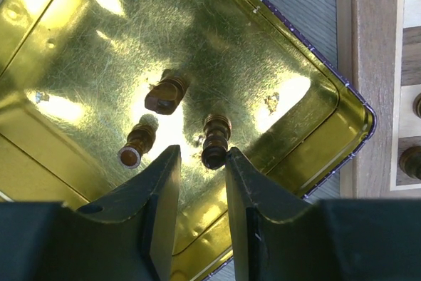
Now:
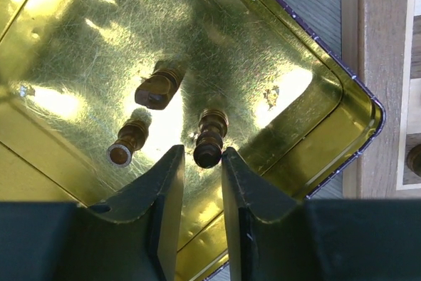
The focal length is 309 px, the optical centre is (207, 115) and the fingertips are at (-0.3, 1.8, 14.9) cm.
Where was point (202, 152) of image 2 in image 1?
[209, 154]
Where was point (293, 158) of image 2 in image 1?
[292, 160]
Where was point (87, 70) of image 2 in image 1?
[99, 77]
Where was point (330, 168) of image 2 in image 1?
[326, 169]
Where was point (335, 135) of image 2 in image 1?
[331, 139]
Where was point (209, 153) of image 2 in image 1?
[216, 155]
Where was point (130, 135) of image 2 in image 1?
[138, 138]
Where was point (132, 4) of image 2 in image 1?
[142, 16]
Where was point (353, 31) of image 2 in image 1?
[348, 41]
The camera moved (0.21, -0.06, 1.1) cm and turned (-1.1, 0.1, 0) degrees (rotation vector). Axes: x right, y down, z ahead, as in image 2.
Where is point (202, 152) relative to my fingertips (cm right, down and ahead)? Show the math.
Same point in image 1: (209, 154)
Lens distortion: small
Without the rotation = (209, 154) rotated by (1.1, -0.1, 0) degrees = (208, 148)
Disparity in x = 208 - 202 = 6 px, too small to triangulate
Depth by eye ≈ 14.0 cm
Right of the camera = (x - centre x) × depth / focal length = (202 - 207) × 14.0 / 309 = -0.2 cm
Down from the camera = (y - centre y) × depth / focal length = (152 - 115) × 14.0 / 309 = 1.7 cm
Offset = (right, down, depth) - fingertips = (-0.2, 1.7, 14.0) - (-0.3, 1.8, 14.9) = (0.1, -0.1, -0.9) cm
Between the fingers? yes
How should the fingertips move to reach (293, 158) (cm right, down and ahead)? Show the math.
Same point in image 1: (292, 160)
Lens distortion: small
Without the rotation = (292, 160) rotated by (1.1, -0.1, 0) degrees = (291, 154)
Disparity in y = 154 - 158 = -4 px, too small to triangulate
Depth by eye ≈ 17.5 cm
Right of the camera = (x - centre x) × depth / focal length = (293 - 207) × 17.5 / 309 = 4.9 cm
Down from the camera = (y - centre y) × depth / focal length = (158 - 115) × 17.5 / 309 = 2.4 cm
Offset = (right, down, depth) - fingertips = (4.9, 2.4, 17.5) - (-0.3, 1.8, 14.9) = (5.2, 0.6, 2.6) cm
Between the fingers? no
